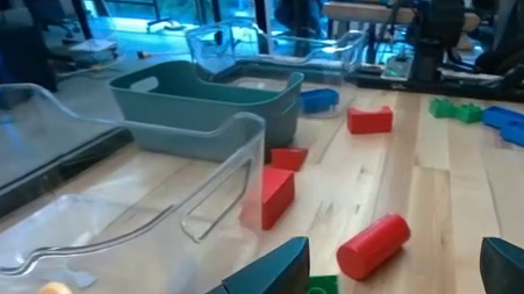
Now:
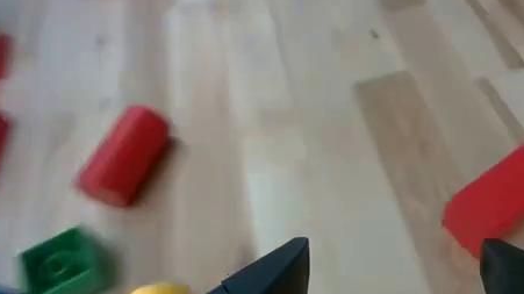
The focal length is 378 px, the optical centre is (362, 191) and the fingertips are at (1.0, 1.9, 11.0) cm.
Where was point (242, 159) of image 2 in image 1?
[455, 284]
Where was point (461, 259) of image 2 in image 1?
out of view
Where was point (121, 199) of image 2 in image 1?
[363, 271]
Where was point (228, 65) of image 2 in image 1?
[452, 214]
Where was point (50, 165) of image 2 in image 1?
[312, 232]
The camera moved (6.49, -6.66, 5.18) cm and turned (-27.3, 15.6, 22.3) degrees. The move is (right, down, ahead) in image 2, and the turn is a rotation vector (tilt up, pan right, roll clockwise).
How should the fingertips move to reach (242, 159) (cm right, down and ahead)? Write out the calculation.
Match in image 1: (455, 284)
Lens distortion: small
Corrected for the turn = (455, 284) rotated by (27.3, -15.6, -22.3) degrees = (344, 82)
Disparity in x = 344 − 242 = 102 px
Pixels from centre = 344 − 362 = -18 px
Depth = (focal length × move right − pixels from centre × move ahead) ÷ disparity = (378 × 6.49 − (-18) × 5.18) ÷ 102 = (2453.22 − (-93.24)) ÷ 102 = 2546.46 ÷ 102 = 25.0 cm
Right of the camera = (x − centre x) × depth ÷ focal length = (242 − 362) × 25.0 ÷ 378 = -7.9 cm
Down from the camera = (y − centre y) × depth ÷ focal length = (159 − 191) × 25.0 ÷ 378 = -2.1 cm
Offset = (right, down, depth) − fingertips = (-7.9, -2.1, 25.0) − (1.0, 1.9, 11.0) = (-8.9, -4.0, 14.0) cm
Would the fingertips close on that exact spot? no
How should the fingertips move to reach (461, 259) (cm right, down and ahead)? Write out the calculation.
Match in image 1: out of view, so can't triangulate
Estimated depth ≈ 20.3 cm
Right of the camera = (x − centre x) × depth ÷ focal length = (461 − 362) × 20.3 ÷ 378 = 5.3 cm
Down from the camera = (y − centre y) × depth ÷ focal length = (259 − 191) × 20.3 ÷ 378 = 3.7 cm
Offset = (right, down, depth) − fingertips = (5.3, 3.7, 20.3) − (1.0, 1.9, 11.0) = (4.3, 1.8, 9.3) cm
Would the fingertips close on that exact spot? no
